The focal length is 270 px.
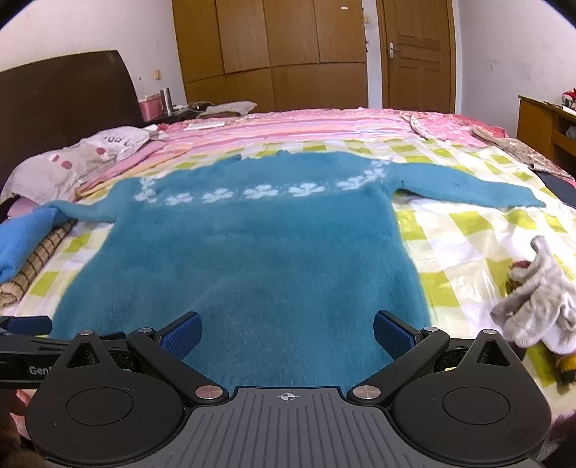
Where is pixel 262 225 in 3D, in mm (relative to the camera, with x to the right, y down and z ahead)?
(-32, -31, 339)

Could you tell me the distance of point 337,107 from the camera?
2.118 m

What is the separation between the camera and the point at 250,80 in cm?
200.1

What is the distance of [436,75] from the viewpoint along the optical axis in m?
2.181

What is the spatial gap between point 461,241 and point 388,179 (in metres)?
0.143

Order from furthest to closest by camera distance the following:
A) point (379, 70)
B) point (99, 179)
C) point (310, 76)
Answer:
point (379, 70) → point (310, 76) → point (99, 179)

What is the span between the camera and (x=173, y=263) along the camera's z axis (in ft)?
0.966

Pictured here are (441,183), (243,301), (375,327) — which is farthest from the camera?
(441,183)

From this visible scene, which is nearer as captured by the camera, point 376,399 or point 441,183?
point 376,399

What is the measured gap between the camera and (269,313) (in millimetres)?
225

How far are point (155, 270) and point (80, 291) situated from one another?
0.374 ft

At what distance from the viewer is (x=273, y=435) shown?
4.3 centimetres

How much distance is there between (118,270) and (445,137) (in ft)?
3.064

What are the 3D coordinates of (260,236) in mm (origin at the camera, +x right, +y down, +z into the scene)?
(-33, -16, 320)

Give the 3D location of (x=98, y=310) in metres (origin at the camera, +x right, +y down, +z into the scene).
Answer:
(-0.204, 0.066, 0.233)

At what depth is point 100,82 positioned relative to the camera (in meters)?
0.958

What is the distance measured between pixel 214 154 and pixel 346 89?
1.863 m

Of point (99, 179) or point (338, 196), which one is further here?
point (99, 179)

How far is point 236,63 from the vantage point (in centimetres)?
191.0

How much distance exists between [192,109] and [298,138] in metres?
1.219

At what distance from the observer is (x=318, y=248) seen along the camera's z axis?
0.291 meters

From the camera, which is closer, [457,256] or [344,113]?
[457,256]

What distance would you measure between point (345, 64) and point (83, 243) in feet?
7.638
